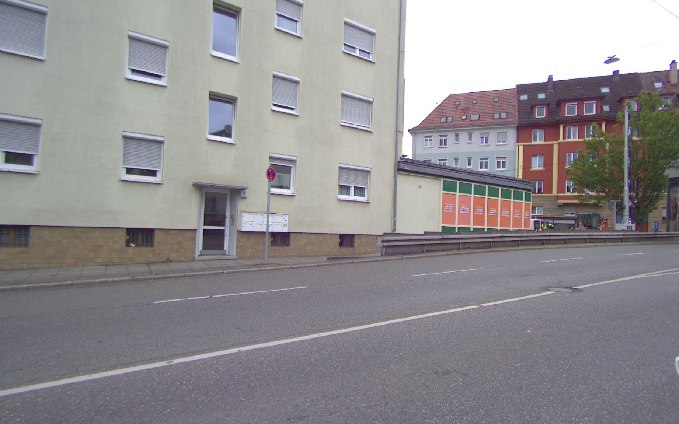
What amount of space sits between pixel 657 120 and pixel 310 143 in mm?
28372

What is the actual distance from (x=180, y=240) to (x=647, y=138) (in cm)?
2880

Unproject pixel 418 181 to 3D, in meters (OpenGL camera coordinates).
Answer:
(3.75, 1.39, -17.20)

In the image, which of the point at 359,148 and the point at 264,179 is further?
the point at 359,148

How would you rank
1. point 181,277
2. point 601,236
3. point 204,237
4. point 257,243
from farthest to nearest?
point 601,236 > point 204,237 > point 257,243 > point 181,277

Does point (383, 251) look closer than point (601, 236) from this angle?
Yes

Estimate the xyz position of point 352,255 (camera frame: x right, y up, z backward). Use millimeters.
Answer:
(469, -1469, -12893)

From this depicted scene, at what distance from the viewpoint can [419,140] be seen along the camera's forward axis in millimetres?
53615

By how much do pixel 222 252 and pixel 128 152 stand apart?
13.7ft

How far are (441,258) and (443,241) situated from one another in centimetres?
283

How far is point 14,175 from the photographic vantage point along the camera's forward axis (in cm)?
940

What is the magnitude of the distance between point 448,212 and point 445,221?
1.73 feet

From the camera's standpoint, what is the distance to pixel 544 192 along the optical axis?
47283 mm

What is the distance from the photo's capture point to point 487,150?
49996mm

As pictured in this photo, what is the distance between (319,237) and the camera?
14217 millimetres

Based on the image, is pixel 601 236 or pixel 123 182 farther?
pixel 601 236

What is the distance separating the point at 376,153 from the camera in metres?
15.7

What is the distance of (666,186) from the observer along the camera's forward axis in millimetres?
28418

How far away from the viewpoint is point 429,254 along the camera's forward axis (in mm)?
13882

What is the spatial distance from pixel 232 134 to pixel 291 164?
2394mm

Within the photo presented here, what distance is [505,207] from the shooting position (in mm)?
20684

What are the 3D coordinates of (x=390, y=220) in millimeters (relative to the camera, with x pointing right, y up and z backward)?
(2255, -382, -16104)

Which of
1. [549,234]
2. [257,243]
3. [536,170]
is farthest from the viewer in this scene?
[536,170]
